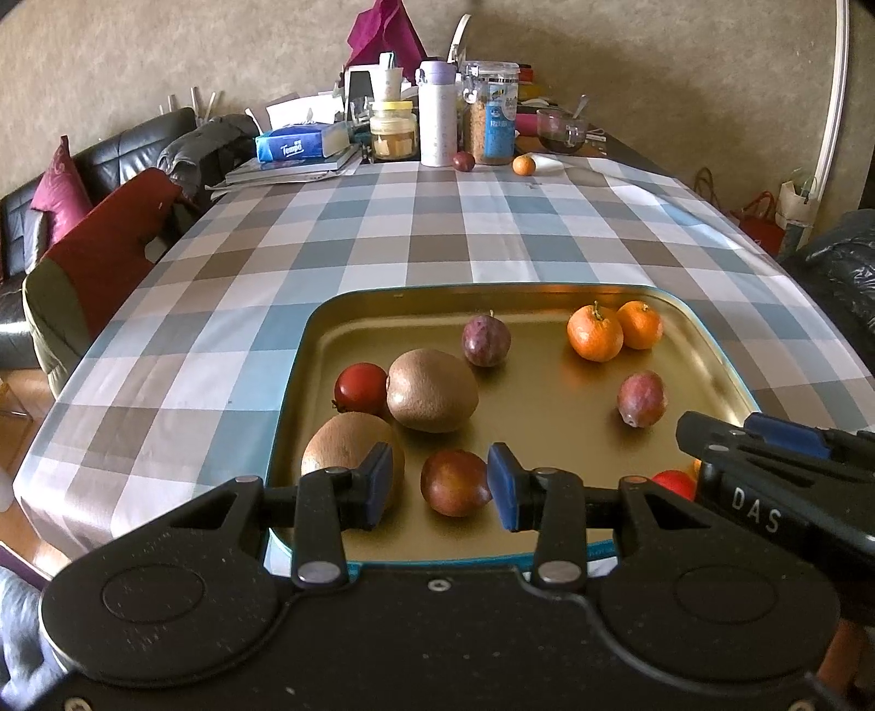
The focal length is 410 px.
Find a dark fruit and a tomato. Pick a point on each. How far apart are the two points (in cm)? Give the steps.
Dark fruit: pixel (454, 487), depth ≈ 19.0 cm
Tomato: pixel (360, 388), depth ≈ 24.0 cm
Offset across the image ≈ 7.0 cm
Depth offset = 24.0 - 19.0 = 5.0 cm
Distance = √(offset across the image² + depth offset²) = √(7.0² + 5.0²) = 8.6 cm
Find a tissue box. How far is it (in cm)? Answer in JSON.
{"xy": [308, 139], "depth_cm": 63.7}
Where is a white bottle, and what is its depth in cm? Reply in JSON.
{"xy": [436, 77], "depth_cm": 54.0}
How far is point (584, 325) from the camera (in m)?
0.281
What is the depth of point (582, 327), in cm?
28.1
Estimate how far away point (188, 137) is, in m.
0.740
